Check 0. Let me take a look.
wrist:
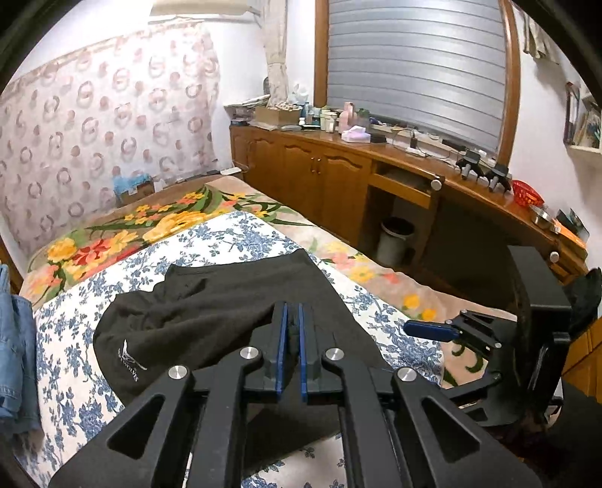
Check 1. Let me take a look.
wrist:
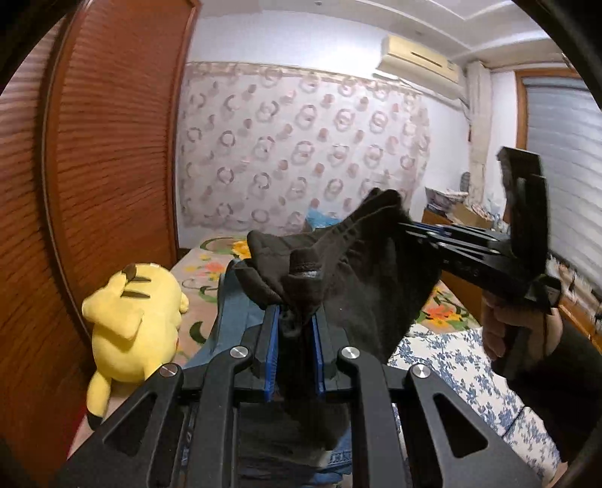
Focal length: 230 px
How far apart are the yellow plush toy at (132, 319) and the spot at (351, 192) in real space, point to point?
6.3 feet.
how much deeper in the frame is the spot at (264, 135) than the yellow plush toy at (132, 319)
4.5 feet.
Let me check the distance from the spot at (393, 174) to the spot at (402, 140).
1.1 feet.
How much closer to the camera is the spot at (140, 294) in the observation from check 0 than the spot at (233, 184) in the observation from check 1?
5.3 feet.
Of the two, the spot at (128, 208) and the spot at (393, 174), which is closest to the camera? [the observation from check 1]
The spot at (128, 208).
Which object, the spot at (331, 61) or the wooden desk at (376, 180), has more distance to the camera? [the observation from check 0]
The spot at (331, 61).
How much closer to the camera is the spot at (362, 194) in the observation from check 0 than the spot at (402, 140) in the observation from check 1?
1.6 feet.
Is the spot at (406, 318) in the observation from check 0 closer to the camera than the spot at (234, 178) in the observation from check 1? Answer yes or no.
Yes.
